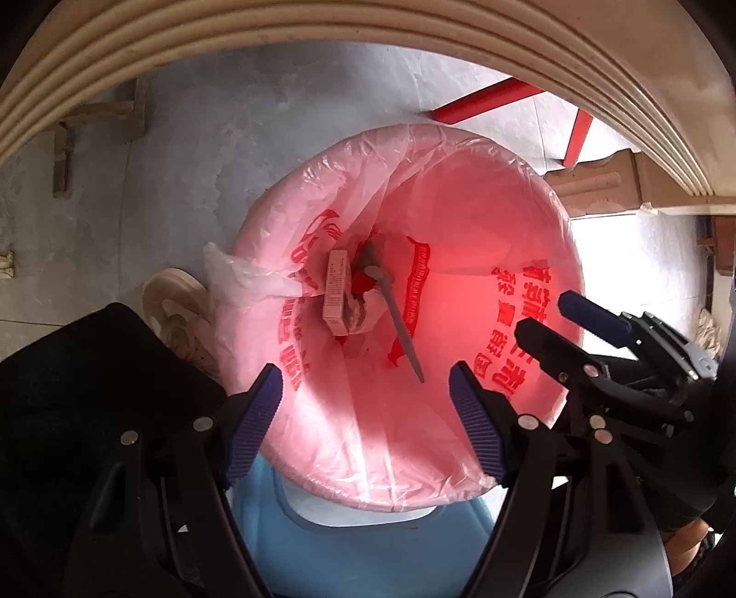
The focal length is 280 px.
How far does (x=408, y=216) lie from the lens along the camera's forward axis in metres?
0.267

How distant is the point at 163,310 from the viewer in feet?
0.962

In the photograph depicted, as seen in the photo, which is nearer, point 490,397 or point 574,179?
point 490,397

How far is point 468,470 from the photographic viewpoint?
181 millimetres

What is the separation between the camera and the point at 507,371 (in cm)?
24.0

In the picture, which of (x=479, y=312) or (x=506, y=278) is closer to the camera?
(x=506, y=278)

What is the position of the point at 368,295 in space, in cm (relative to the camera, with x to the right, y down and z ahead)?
(0.1, -0.2, 36.5)

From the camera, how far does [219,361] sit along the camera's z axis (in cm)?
12.6

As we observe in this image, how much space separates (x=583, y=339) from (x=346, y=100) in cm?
45.2

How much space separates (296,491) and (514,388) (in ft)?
0.890

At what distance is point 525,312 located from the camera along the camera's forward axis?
23.6 centimetres

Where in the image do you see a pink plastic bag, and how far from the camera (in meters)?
(529, 221), 0.180 meters

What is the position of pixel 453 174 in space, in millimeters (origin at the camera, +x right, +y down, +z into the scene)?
(56, -81, 169)

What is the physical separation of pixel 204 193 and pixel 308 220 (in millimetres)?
296

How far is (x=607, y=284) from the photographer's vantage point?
540 millimetres

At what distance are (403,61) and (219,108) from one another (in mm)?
333

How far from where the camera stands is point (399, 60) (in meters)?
0.380

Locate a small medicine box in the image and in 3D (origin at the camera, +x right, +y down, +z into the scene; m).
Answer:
(335,290), at (-0.035, -0.006, 0.304)

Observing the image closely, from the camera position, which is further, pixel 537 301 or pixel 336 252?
pixel 336 252
